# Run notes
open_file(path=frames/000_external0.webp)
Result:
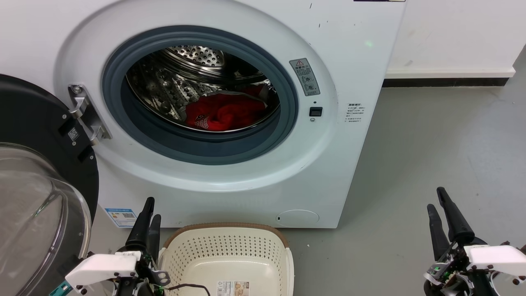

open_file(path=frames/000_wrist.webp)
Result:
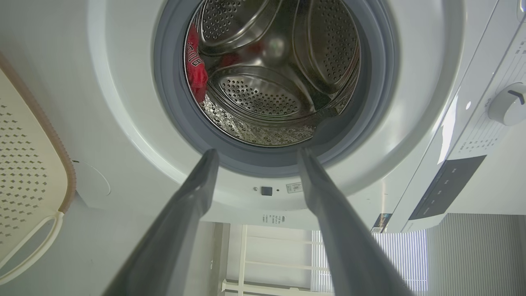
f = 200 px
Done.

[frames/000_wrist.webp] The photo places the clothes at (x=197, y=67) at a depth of 38.0cm.
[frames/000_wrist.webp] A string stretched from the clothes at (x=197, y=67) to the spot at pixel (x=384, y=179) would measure 39.4cm.
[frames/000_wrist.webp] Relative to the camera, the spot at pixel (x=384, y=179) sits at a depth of 34.6cm.
